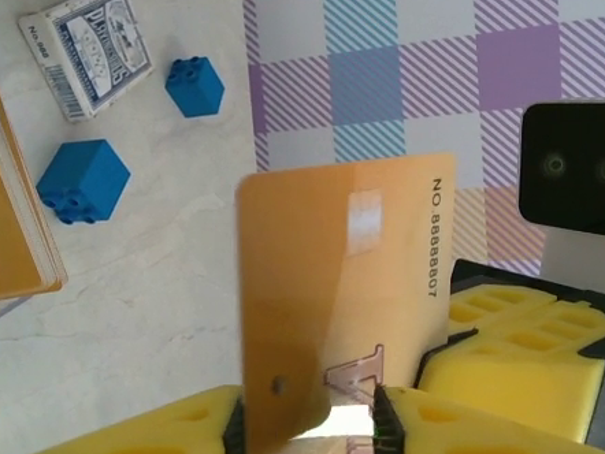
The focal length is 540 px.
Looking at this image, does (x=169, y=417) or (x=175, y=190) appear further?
(x=175, y=190)

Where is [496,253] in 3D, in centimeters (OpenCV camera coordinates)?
(23.1, 3.2, 63.6)

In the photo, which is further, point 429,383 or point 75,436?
point 75,436

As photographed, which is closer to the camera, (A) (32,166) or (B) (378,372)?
(B) (378,372)

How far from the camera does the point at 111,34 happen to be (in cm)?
35.0

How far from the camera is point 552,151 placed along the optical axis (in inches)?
6.70

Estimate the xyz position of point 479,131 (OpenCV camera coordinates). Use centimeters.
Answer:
(20.8, -11.1, 62.2)

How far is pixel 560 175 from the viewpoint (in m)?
0.169

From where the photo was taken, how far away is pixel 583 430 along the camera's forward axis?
10.9cm

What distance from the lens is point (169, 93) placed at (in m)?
0.448

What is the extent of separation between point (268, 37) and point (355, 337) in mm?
638

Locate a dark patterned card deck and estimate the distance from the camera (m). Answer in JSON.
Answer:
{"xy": [91, 47], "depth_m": 0.330}

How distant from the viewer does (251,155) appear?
23.91 inches

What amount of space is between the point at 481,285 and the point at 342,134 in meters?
0.525

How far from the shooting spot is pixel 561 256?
18.2 cm

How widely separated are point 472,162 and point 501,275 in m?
0.474

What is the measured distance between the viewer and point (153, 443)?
0.070m

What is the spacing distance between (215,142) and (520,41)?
36.2 cm
